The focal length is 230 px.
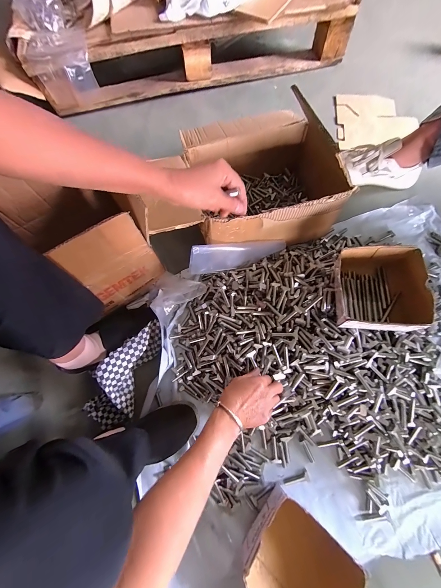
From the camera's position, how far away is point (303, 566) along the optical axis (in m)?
0.43

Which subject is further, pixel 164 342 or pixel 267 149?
pixel 267 149

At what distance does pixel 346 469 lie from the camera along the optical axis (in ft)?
1.57

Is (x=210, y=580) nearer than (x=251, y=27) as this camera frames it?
Yes

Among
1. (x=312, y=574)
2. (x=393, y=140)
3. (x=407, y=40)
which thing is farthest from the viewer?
(x=407, y=40)

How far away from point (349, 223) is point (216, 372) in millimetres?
554

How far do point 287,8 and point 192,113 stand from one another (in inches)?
16.39

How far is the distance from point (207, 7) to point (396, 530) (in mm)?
1407

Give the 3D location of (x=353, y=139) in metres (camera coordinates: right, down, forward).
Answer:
(0.440, -0.510, 0.762)

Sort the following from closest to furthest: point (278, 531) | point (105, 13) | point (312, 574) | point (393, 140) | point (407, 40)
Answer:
1. point (312, 574)
2. point (278, 531)
3. point (393, 140)
4. point (105, 13)
5. point (407, 40)

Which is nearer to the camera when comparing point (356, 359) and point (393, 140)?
point (356, 359)

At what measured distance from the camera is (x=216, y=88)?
884 mm

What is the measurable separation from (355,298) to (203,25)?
0.94 m

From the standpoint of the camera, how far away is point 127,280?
0.51 metres

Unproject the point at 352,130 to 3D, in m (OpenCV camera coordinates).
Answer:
(0.442, -0.549, 0.771)

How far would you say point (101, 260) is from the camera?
0.44 metres

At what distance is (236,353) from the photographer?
49.5 cm

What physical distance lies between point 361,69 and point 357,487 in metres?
1.34

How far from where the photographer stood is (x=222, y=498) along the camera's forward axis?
468mm

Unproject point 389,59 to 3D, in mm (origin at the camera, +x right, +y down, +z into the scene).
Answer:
(650, -901, 884)

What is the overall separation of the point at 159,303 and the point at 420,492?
656mm

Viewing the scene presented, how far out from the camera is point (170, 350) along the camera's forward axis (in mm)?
553

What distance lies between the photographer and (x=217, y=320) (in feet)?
1.74
